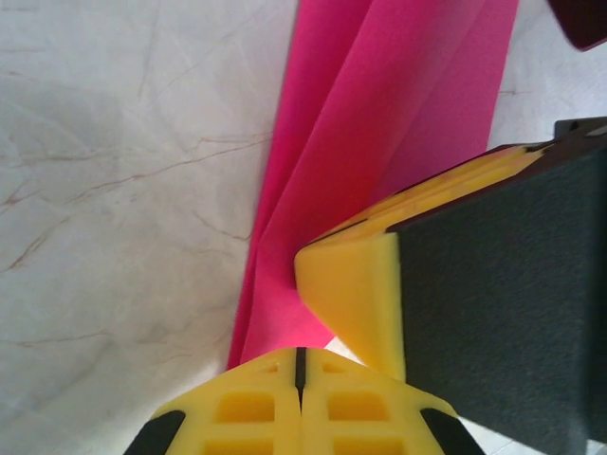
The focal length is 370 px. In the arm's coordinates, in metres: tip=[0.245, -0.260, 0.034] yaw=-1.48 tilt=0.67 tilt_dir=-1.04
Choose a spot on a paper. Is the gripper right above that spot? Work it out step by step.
Paper: at (379, 114)
Going straight down, the gripper lands at: (266, 343)
Error right in the picture ≈ 0.038 m
Error up in the picture ≈ 0.065 m
Picture right, in the arm's axes = (cos(yaw), sin(yaw)) = (cos(-1.48), sin(-1.48)) = (0.091, -0.996)
Picture up, in the arm's axes = (-sin(yaw), cos(yaw)) = (0.996, 0.091)
Move = error right × picture right + error up × picture up = 0.038 × (0.091, -0.996) + 0.065 × (0.996, 0.091) = (0.068, -0.032) m
New position = tip + move = (0.245, -0.260) + (0.068, -0.032) = (0.313, -0.292) m
Distance to move = √(0.068² + (-0.032)²) = 0.075 m
Lined up (within 0.02 m)? 0.075 ≥ 0.02, so no
